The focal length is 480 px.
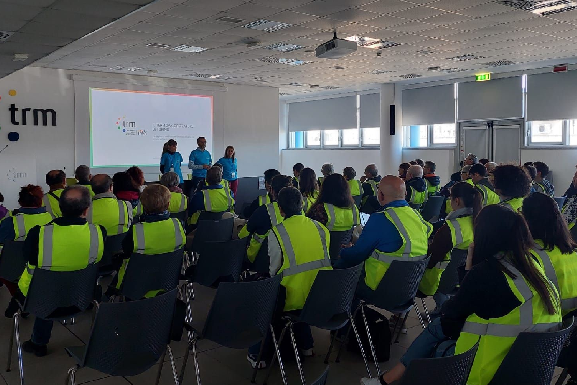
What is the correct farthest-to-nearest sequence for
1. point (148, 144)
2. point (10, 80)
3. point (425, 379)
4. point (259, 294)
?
point (148, 144)
point (10, 80)
point (259, 294)
point (425, 379)

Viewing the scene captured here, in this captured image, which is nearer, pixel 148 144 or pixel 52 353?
pixel 52 353

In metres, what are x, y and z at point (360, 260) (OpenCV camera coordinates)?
(0.49, 0.47, 3.31)

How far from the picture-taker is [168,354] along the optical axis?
8.98 feet

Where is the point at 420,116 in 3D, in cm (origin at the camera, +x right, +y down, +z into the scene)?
(375, -216, 1370)

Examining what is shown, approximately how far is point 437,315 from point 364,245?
3.47 feet

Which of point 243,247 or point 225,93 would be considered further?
point 225,93

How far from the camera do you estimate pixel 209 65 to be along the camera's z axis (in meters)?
10.5

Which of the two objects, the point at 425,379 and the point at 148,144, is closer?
the point at 425,379

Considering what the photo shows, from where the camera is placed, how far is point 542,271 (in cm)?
216

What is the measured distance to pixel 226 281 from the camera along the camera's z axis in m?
3.86

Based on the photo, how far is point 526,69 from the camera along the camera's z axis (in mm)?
11227

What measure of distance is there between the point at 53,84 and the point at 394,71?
7.80m

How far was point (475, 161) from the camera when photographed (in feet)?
27.1

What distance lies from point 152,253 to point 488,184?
441 centimetres

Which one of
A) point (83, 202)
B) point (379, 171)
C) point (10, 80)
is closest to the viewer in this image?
point (83, 202)

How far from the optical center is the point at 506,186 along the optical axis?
4195 millimetres

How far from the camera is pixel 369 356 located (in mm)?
3424

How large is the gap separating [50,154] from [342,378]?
9.71 metres

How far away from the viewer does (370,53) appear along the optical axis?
918 cm

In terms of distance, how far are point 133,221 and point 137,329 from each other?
3070mm

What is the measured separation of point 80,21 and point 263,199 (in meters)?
2.74

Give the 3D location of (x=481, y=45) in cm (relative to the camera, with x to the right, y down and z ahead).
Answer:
(343, -261, 853)
